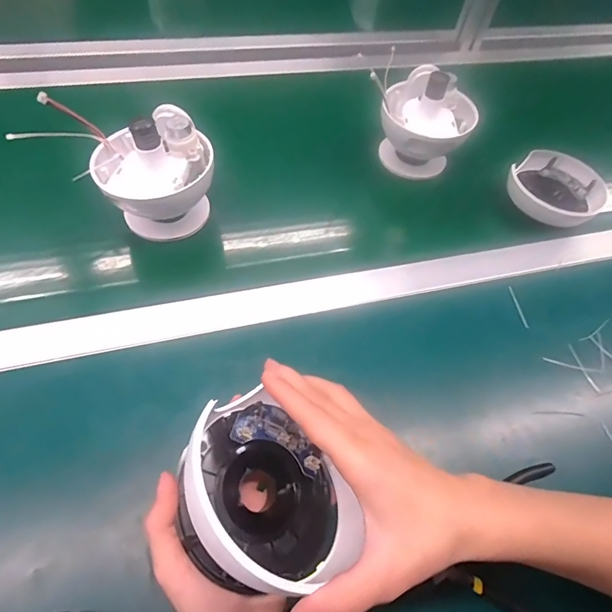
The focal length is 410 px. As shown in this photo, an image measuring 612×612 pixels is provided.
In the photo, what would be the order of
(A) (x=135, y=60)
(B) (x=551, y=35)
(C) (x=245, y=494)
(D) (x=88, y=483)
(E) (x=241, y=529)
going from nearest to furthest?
1. (E) (x=241, y=529)
2. (C) (x=245, y=494)
3. (D) (x=88, y=483)
4. (A) (x=135, y=60)
5. (B) (x=551, y=35)

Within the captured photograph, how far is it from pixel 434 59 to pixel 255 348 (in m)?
0.692

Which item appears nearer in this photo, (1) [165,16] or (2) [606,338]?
(2) [606,338]

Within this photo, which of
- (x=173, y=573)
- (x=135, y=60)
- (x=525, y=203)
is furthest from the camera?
(x=135, y=60)

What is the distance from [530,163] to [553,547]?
48.9cm

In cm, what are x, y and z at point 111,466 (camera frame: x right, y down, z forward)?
(-15.7, 12.9, 32.7)

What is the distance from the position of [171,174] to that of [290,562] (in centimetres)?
35.9

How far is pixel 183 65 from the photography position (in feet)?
2.264

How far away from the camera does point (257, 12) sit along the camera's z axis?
0.932 m

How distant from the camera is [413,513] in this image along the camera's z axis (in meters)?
0.205

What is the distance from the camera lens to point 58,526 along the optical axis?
300 millimetres

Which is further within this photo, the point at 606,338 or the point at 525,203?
the point at 525,203

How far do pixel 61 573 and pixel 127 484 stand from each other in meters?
0.065

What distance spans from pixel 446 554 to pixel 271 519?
10.5cm

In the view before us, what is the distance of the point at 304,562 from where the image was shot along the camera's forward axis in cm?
25.0

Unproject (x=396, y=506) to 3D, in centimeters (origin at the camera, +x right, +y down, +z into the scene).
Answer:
(4.6, 10.1, 20.5)

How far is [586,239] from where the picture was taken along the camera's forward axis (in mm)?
494

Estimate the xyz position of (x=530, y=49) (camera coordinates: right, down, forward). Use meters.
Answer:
(0.508, -0.581, 0.918)

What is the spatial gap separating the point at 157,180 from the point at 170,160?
28 mm

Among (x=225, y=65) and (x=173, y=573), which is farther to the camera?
(x=225, y=65)

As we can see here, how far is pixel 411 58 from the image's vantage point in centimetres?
78.7

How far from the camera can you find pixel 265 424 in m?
0.270

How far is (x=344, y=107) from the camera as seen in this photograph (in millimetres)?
760
